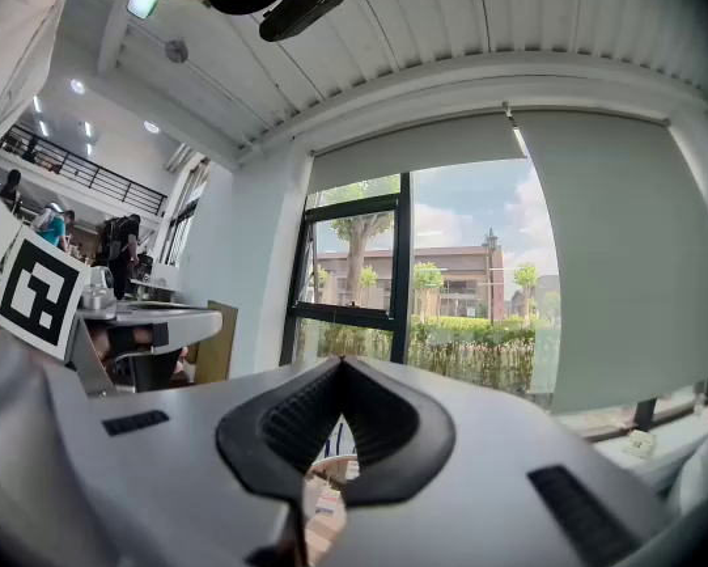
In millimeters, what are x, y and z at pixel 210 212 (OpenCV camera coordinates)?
(-1935, -919, 2154)

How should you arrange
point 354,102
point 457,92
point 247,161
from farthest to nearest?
point 247,161, point 354,102, point 457,92

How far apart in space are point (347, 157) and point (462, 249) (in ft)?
3.805

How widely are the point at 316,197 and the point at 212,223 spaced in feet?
4.767

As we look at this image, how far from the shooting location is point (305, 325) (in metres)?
1.577

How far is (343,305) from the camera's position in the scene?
1.397m

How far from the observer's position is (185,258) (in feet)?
7.664

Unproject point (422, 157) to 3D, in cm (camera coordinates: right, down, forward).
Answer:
(47.4, -84.0, 114.6)

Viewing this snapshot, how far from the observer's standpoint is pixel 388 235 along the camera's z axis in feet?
4.312

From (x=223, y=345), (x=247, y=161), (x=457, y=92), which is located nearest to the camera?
(x=457, y=92)

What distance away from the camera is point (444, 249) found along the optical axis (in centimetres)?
109.6

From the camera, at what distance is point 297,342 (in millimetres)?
1583

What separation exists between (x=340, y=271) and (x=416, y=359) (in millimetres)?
792

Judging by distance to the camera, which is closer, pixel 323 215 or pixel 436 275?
pixel 436 275

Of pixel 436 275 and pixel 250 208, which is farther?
pixel 250 208

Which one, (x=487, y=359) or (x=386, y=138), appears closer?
(x=487, y=359)

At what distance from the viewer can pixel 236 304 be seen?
146.8cm

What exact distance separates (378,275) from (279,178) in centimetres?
118.8

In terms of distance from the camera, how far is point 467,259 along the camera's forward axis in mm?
1030

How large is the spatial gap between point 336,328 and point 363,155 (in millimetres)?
1361

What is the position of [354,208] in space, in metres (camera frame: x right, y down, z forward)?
(0.004, -0.563, 1.419)

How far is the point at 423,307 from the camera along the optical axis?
1.137 m

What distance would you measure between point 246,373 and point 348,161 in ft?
6.019
